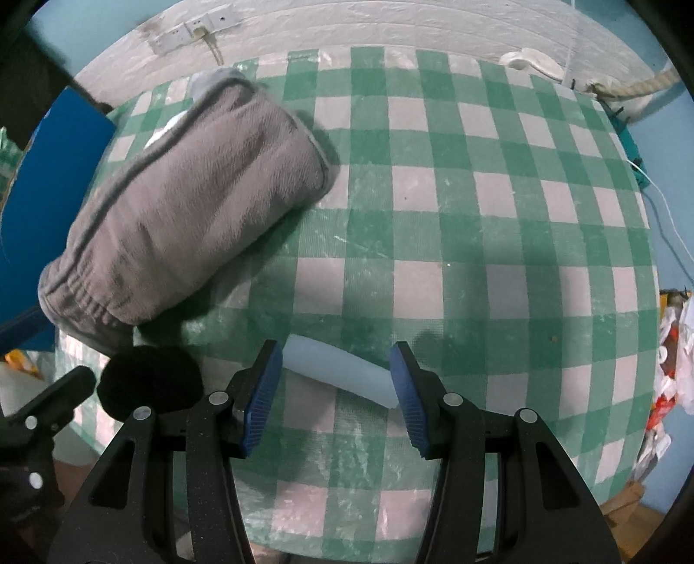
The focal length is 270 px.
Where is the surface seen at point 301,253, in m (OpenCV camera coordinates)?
(-0.022, -0.018, 0.170)

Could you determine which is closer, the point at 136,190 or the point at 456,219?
the point at 136,190

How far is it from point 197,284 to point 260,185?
0.232 ft

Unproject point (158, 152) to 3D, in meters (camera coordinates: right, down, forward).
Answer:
(-0.109, -0.079, 0.124)

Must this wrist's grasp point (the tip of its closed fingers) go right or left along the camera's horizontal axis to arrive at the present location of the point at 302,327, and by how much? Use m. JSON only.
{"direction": "left", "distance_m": 0.021}

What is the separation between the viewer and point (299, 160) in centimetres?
15.4

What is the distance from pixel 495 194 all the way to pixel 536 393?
0.139 m

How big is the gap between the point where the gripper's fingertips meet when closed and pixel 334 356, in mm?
11

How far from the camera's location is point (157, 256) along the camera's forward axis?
123 mm

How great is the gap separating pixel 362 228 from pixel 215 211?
0.091m

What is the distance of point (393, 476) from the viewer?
0.403ft

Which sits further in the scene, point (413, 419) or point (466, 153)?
point (466, 153)

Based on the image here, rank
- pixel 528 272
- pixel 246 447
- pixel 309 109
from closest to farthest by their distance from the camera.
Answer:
pixel 246 447, pixel 528 272, pixel 309 109

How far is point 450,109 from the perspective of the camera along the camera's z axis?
6.79 inches

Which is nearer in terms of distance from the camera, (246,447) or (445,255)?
(246,447)

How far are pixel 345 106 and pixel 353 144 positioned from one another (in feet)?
0.133

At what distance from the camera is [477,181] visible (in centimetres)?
16.3

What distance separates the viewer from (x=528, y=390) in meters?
0.128

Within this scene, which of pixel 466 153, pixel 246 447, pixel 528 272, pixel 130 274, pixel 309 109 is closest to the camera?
pixel 246 447

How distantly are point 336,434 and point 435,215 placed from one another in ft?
0.489

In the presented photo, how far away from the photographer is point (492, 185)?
0.160 metres

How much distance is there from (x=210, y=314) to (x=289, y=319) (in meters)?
0.057

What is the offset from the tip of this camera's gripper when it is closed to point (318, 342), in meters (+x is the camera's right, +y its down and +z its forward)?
(-0.011, -0.002, 0.019)

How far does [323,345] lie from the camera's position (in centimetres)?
14.6

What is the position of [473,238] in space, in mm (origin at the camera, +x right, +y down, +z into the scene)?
(89, -27, 157)

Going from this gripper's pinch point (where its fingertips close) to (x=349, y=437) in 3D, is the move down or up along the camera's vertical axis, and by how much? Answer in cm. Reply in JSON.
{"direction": "down", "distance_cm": 5.3}

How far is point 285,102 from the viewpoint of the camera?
0.630ft
